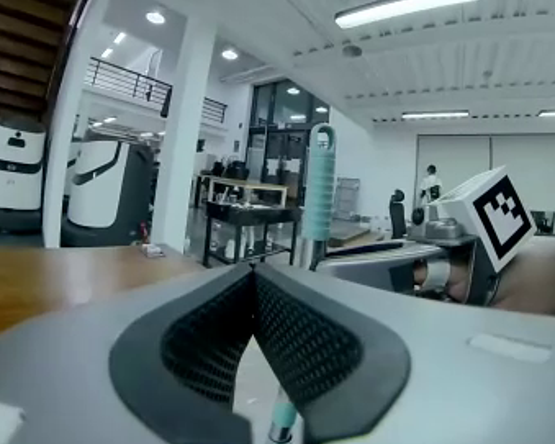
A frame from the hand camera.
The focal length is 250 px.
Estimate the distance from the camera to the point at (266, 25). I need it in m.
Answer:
Approximately 2.14 m
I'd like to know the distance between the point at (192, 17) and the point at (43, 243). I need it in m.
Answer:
Approximately 2.39 m
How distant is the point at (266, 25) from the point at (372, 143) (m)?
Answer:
Approximately 3.51 m
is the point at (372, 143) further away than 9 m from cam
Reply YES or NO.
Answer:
NO
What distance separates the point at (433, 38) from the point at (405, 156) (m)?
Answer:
Approximately 2.91 m
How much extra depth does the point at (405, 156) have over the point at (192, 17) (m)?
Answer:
Approximately 2.94 m
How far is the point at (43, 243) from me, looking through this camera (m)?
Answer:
Approximately 1.55 m
